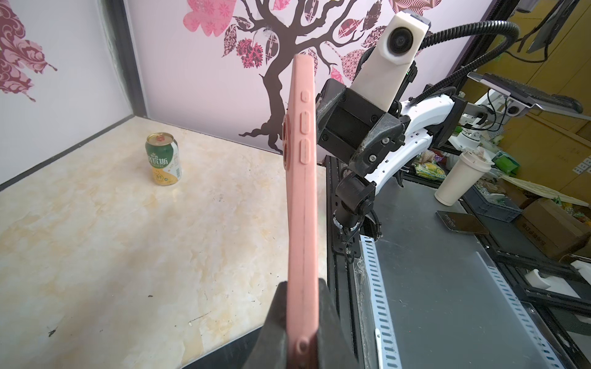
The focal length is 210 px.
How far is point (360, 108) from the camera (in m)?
0.226
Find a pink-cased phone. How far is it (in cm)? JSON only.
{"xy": [298, 121], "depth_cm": 9.1}
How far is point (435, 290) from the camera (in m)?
0.490
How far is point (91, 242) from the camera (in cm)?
39.4
